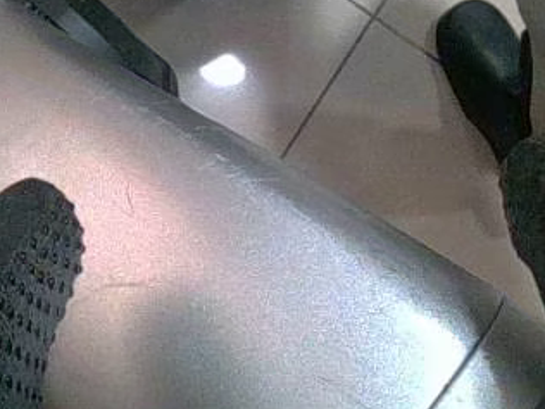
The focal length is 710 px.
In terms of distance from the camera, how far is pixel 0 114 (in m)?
0.151

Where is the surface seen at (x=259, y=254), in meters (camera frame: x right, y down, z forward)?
(-0.002, 0.009, 0.124)

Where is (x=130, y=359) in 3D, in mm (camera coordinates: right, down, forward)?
(-23, 25, 113)

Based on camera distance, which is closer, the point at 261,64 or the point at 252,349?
the point at 252,349

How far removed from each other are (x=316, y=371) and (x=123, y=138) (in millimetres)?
65

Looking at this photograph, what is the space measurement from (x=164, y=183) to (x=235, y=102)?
0.459m

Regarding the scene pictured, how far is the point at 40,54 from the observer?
17.0cm

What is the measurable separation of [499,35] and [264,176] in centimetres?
51.6

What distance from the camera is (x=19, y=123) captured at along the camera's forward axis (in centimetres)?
14.8

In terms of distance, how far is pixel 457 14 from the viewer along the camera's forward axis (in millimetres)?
605

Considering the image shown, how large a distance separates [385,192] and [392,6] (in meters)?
0.165

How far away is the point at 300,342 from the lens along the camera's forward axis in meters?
0.114

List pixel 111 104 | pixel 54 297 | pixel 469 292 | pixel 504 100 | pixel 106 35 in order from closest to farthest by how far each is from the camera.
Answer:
pixel 54 297, pixel 469 292, pixel 111 104, pixel 106 35, pixel 504 100

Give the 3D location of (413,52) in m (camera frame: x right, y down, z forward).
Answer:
(0.123, -0.134, 0.618)

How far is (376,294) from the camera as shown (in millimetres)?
117

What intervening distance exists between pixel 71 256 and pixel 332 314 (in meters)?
0.042

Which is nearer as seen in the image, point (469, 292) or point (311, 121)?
point (469, 292)

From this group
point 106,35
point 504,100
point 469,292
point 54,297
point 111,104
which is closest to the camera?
point 54,297

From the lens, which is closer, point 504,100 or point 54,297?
point 54,297

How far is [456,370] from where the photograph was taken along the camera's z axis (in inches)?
4.29

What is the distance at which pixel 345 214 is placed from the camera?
13.1 centimetres

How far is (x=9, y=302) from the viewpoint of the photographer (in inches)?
3.03

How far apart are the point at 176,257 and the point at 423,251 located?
1.73 inches
